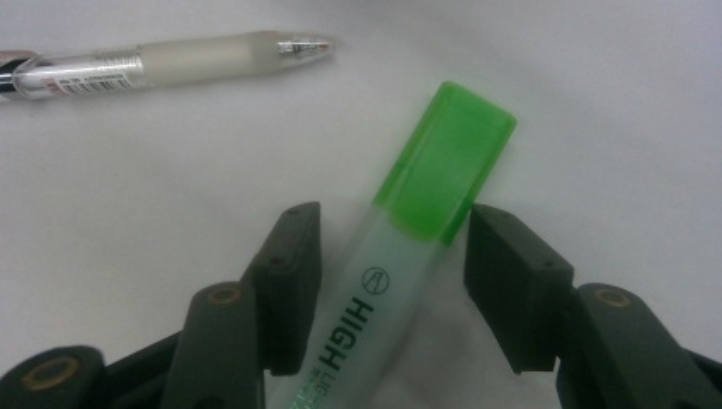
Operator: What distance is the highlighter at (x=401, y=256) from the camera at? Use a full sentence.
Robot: The highlighter at (x=401, y=256) has a depth from the camera of 9.4 cm.
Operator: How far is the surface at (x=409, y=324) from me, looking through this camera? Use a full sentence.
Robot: The distance from the camera to the surface at (x=409, y=324) is 10.7 cm.
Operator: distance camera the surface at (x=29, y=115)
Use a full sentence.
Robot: The distance between the camera and the surface at (x=29, y=115) comes out to 11.2 cm.
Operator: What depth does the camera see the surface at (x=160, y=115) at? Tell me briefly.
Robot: The depth at the surface at (x=160, y=115) is 11.1 cm.
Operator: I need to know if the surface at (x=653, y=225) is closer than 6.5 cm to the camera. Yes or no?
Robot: No.
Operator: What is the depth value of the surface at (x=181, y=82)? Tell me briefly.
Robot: The depth of the surface at (x=181, y=82) is 10.7 cm.
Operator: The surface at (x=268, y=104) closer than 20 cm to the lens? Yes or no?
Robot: Yes.
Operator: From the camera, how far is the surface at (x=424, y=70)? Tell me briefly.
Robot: The depth of the surface at (x=424, y=70) is 11.0 cm.
